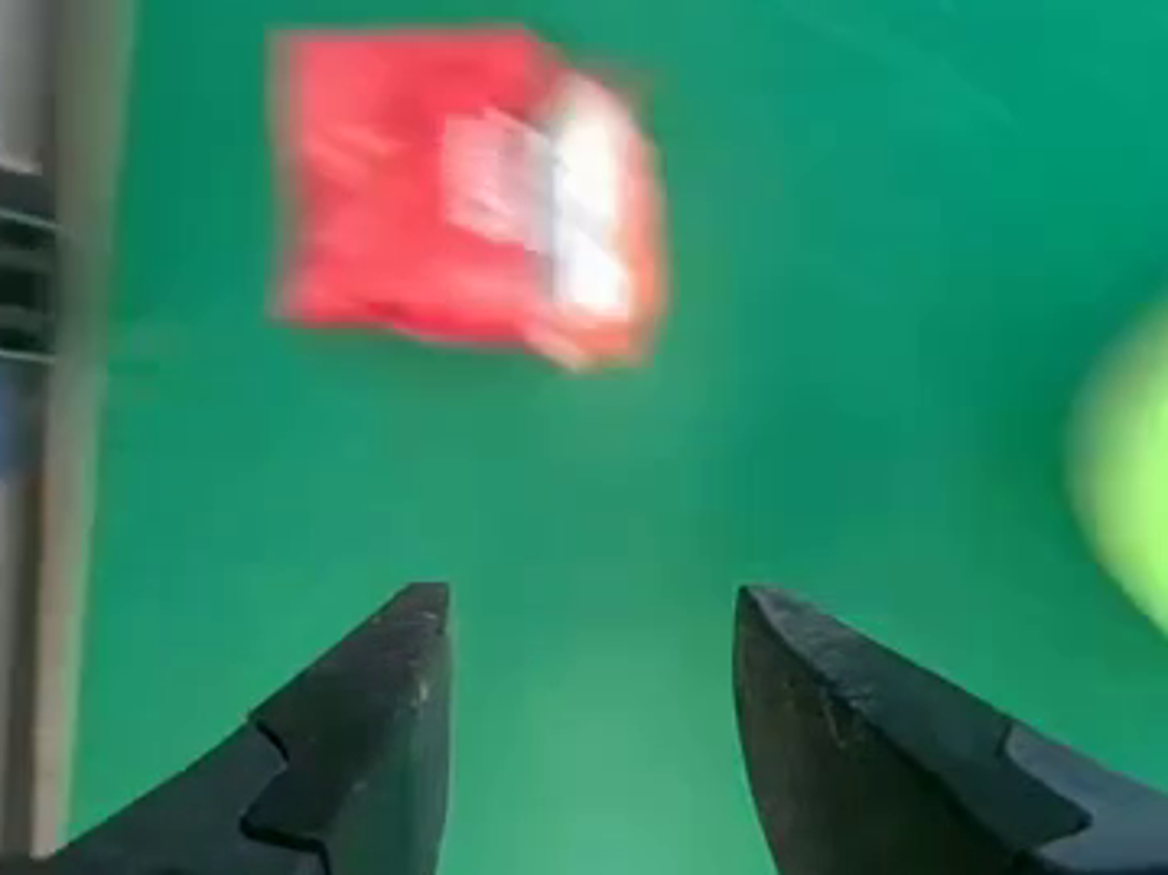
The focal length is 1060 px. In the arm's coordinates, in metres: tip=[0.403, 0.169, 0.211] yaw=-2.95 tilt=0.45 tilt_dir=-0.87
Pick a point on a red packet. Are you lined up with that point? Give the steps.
Red packet: at (470, 157)
Spot straight below the gripper: (715, 549)
Error right in the picture ≈ -0.068 m
Error up in the picture ≈ 0.112 m
Picture right, in the arm's axes = (cos(yaw), sin(yaw)) = (cos(-2.95), sin(-2.95)) = (-0.982, -0.190)
Picture up, in the arm's axes = (-sin(yaw), cos(yaw)) = (0.190, -0.982)
Move = error right * picture right + error up * picture up = -0.068 * (-0.982, -0.190) + 0.112 * (0.190, -0.982) = (0.088, -0.097) m
Target = tip + move = (0.403, 0.169) + (0.088, -0.097) = (0.491, 0.072) m
Length of the move = sqrt(0.088^2 + (-0.097)^2) = 0.131 m
Lined up (within 0.02 m)? 0.131 >= 0.02, so no
